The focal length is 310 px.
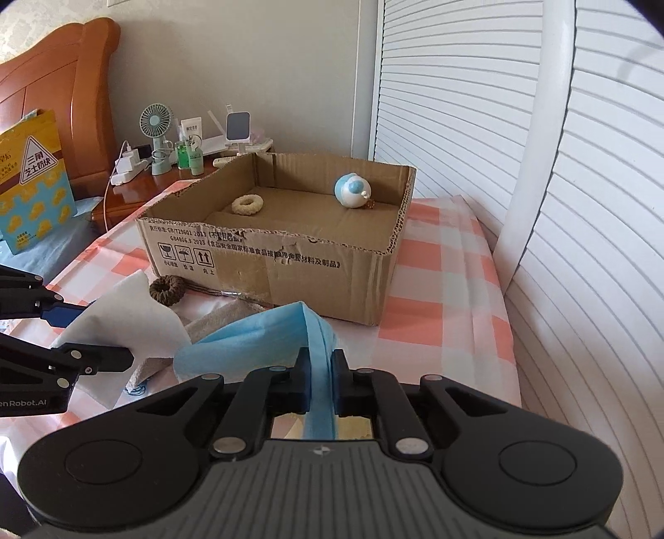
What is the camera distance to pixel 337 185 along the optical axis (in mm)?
405

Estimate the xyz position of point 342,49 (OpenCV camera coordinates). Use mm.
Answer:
(73, -766, 787)

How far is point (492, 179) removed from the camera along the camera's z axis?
1.333 ft

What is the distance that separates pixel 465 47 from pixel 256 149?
2.042ft

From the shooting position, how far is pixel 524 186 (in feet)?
0.960

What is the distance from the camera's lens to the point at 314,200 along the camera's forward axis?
438 millimetres

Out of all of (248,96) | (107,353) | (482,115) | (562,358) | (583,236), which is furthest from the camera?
(248,96)

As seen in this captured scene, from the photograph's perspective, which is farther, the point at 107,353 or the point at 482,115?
the point at 482,115

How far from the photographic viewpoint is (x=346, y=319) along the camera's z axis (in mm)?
263

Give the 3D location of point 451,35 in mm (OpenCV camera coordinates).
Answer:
(247, -470, 399)

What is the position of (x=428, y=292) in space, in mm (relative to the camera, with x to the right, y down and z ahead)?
(108, 8, 296)

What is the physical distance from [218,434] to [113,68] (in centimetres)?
119.3

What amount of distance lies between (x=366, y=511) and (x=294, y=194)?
45.7cm

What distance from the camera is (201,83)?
79.8 cm

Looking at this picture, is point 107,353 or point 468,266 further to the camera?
point 468,266

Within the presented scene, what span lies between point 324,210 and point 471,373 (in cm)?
28.1

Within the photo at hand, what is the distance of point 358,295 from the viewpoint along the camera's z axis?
9.46 inches

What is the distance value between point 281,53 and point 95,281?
2.904 feet

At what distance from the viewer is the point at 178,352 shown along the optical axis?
6.29 inches

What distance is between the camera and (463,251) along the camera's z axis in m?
0.361

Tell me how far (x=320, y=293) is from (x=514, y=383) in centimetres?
18.3

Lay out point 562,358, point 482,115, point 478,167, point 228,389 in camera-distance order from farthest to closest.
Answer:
point 478,167 → point 482,115 → point 562,358 → point 228,389
